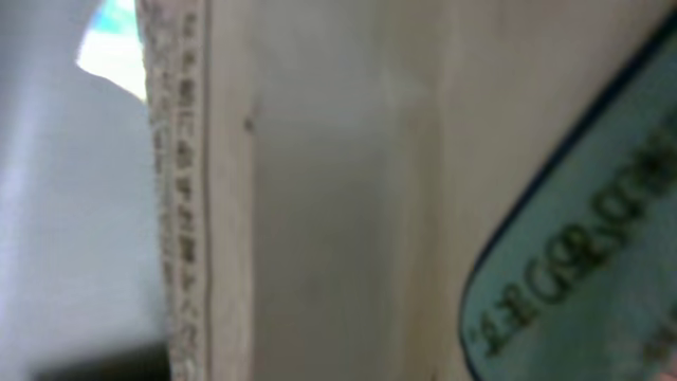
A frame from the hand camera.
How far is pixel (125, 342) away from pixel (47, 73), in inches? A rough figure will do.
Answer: 4 inches
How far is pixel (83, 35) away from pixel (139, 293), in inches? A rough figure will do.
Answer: 4 inches
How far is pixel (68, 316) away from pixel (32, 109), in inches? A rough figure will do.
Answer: 3 inches
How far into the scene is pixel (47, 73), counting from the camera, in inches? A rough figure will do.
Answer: 5 inches
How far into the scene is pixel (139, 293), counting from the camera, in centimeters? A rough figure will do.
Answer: 12 centimeters
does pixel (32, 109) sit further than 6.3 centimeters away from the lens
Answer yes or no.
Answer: yes
